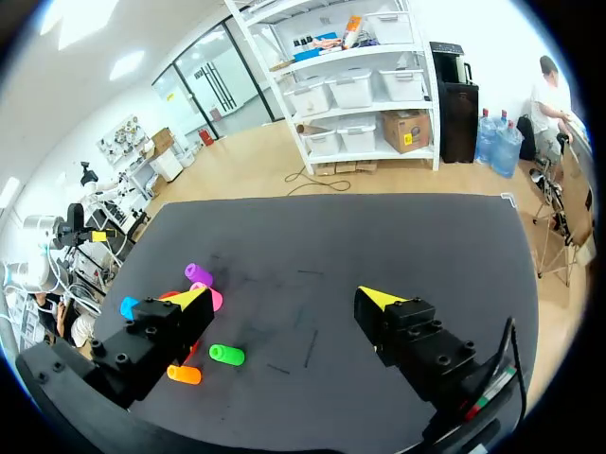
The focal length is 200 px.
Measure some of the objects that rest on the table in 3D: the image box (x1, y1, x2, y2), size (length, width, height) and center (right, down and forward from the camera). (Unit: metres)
1. green plastic cup: [209, 344, 245, 366], [0.030, 0.025, 0.057], [-0.101, 0.190, 0.232] m

